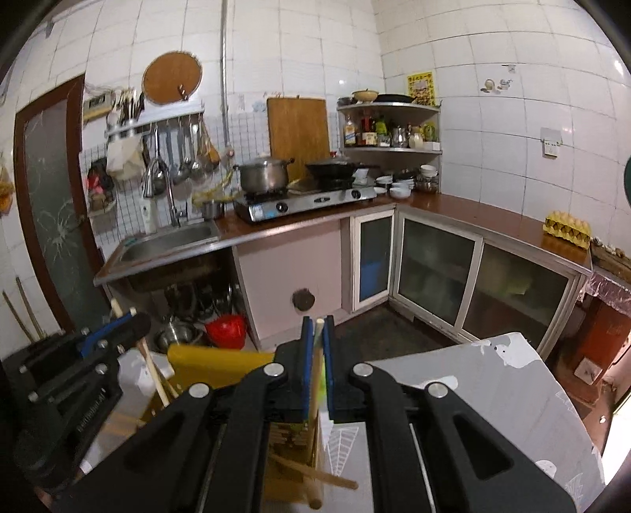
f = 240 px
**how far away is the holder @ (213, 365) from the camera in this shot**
0.16 m

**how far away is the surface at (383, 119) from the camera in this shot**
1.53 m

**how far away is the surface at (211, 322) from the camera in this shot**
1.19 m

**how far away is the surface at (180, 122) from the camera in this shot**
1.04 m

